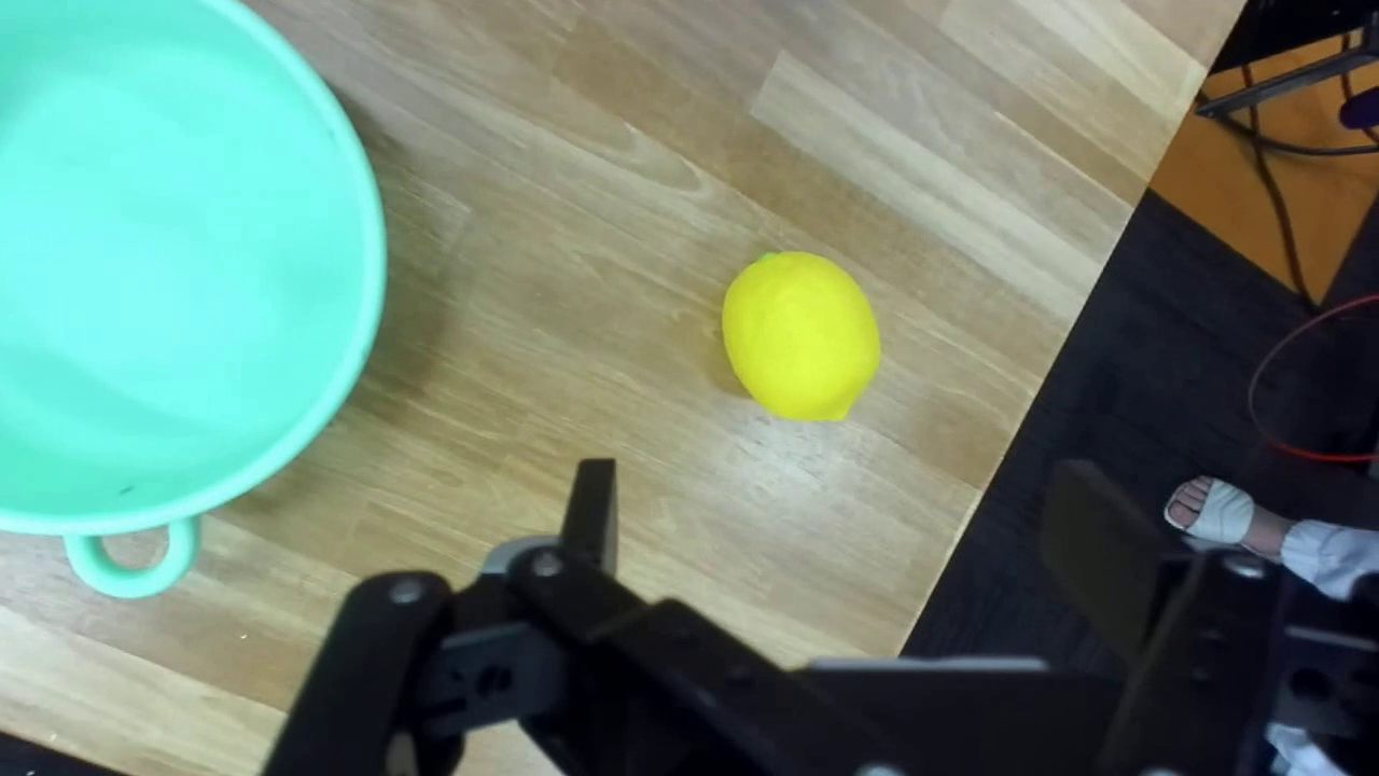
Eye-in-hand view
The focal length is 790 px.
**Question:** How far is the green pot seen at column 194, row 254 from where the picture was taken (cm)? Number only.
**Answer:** 26

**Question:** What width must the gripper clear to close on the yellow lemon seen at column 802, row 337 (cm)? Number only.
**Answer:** 5

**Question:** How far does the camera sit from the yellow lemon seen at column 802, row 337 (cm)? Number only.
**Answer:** 25

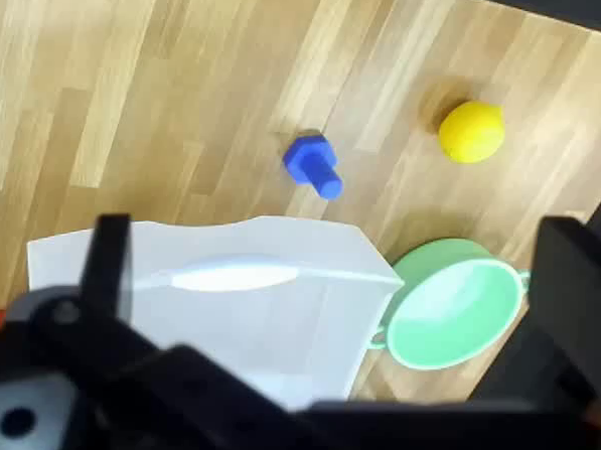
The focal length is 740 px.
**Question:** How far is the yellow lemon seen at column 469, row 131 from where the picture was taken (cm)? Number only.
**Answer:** 67

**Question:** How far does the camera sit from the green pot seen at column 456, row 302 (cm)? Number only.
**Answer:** 85

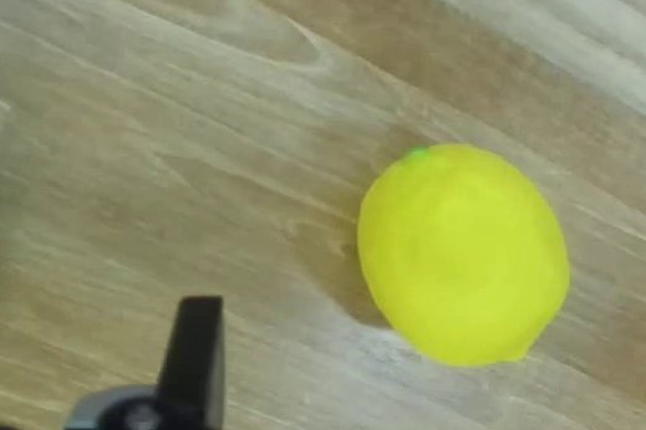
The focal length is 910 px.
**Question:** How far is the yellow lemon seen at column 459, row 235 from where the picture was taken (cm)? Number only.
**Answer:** 22

